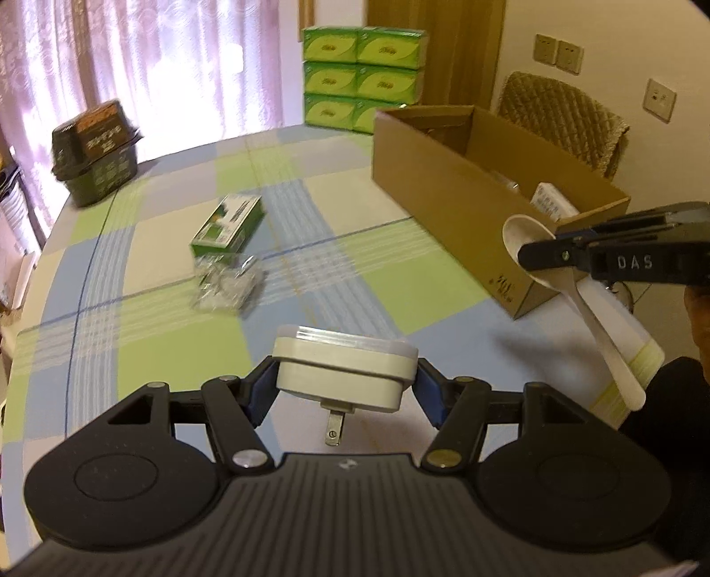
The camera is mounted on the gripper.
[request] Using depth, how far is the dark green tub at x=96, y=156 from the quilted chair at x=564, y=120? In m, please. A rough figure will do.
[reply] About 1.10 meters
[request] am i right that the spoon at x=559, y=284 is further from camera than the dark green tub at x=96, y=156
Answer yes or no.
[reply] No
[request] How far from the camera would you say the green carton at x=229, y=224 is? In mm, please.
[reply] About 400 millimeters
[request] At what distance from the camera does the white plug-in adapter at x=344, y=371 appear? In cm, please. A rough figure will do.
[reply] About 13 centimeters
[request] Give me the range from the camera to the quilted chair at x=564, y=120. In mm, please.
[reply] About 680 millimeters
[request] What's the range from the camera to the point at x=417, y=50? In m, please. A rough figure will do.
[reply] About 0.53 meters
